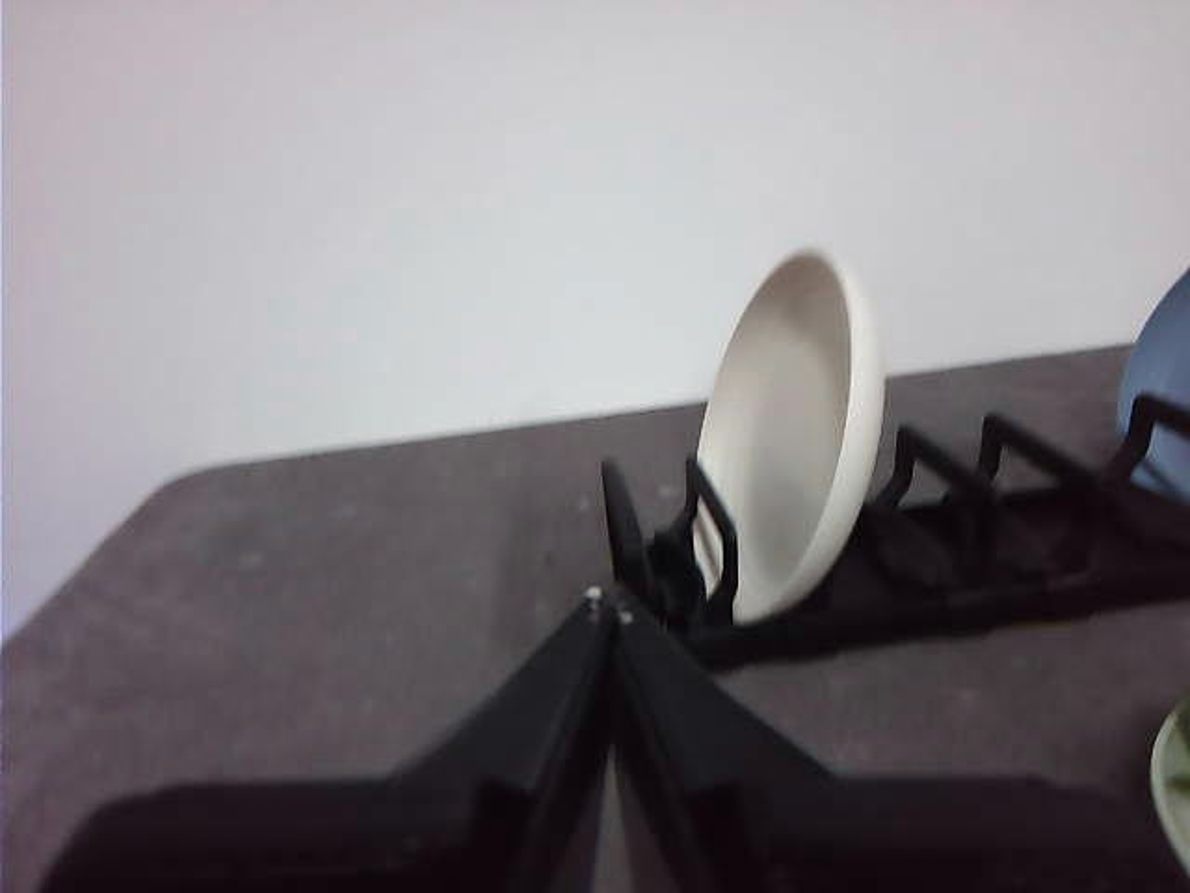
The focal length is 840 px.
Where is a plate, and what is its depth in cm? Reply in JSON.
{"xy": [794, 410], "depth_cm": 46.9}
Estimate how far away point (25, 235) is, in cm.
70.6
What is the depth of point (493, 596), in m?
0.518
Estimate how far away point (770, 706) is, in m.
0.399
